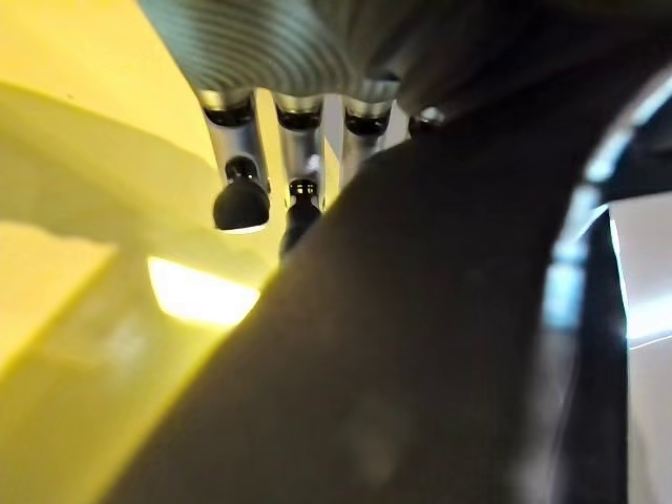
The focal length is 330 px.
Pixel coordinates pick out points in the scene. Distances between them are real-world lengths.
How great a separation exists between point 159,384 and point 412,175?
120mm

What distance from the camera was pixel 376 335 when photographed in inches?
1.88

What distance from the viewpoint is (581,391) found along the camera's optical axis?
0.068 m

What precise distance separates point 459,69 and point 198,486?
0.263ft

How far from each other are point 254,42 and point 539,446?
0.073 meters

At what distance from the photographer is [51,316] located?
0.361 ft

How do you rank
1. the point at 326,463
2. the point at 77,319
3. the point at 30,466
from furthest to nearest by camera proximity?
the point at 77,319
the point at 30,466
the point at 326,463

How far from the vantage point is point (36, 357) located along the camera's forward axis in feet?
0.332

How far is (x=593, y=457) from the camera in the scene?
91 millimetres

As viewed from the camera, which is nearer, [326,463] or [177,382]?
[326,463]

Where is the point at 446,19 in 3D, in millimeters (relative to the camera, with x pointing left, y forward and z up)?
(-14, 43, 33)

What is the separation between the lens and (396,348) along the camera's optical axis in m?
0.044

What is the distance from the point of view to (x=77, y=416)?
0.330 ft

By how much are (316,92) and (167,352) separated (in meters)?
0.118

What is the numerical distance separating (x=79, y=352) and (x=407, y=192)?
0.122m

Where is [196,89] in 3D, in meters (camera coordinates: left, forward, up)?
(0.029, 0.065, 0.036)

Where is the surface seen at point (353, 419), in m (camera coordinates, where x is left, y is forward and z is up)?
(-0.001, 0.041, -0.018)

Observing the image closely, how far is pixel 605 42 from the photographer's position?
0.141 feet

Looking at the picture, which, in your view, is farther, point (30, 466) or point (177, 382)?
point (177, 382)

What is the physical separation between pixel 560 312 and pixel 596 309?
0.095ft

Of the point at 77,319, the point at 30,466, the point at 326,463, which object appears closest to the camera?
the point at 326,463

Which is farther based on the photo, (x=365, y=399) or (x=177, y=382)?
(x=177, y=382)

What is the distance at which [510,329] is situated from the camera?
0.156 ft
